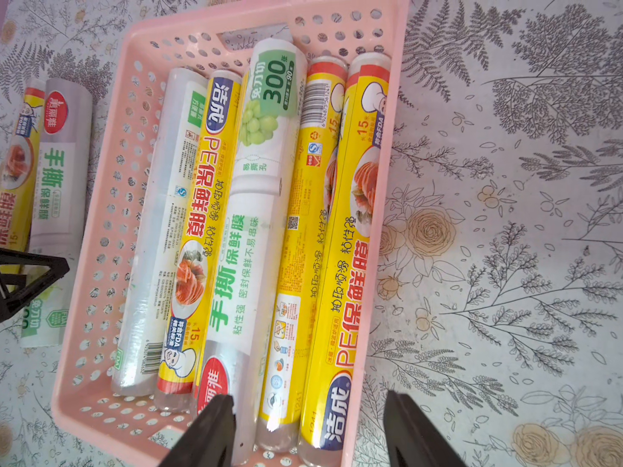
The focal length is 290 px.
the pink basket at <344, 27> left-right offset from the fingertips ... right by 0.027 m
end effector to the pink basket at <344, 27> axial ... 0.211 m
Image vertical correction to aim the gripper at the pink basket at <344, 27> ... up
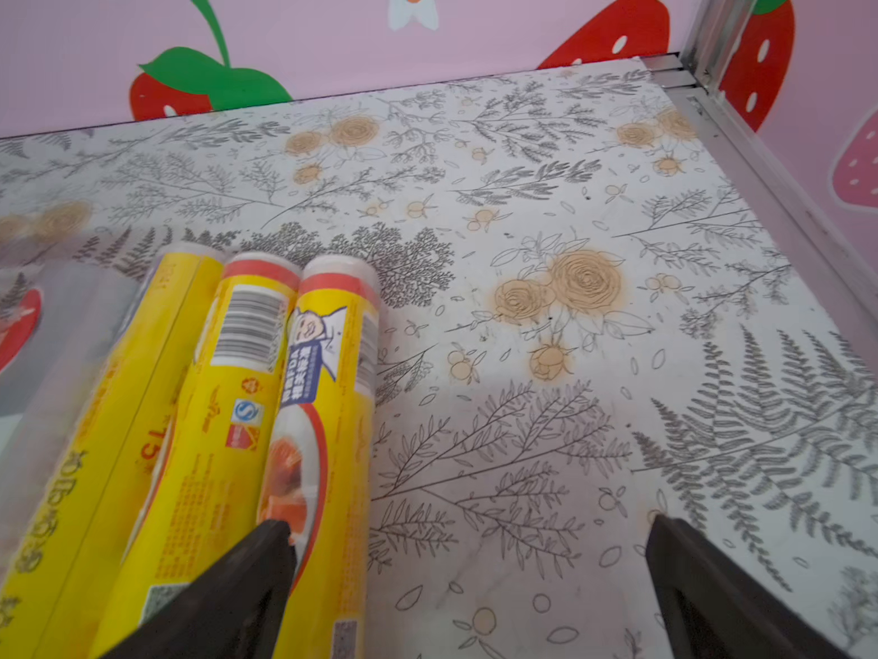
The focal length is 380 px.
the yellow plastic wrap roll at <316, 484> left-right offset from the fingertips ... left by 0.054 m
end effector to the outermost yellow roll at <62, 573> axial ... 0.014 m
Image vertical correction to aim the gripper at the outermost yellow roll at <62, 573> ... down
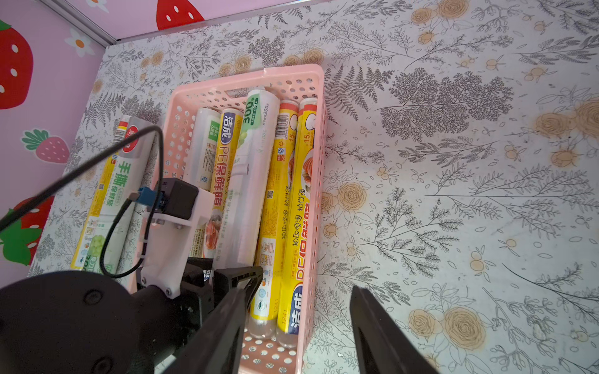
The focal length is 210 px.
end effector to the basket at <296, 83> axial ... 0.258 m
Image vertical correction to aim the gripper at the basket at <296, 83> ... up
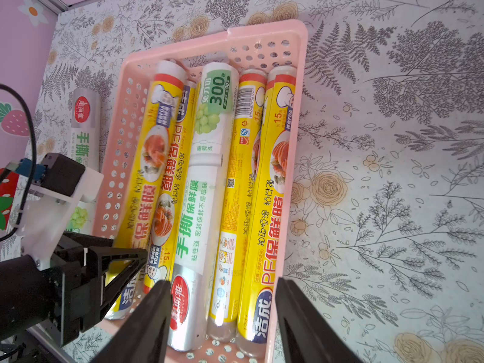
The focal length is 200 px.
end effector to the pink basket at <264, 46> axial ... 0.204 m
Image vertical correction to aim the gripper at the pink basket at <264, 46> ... up
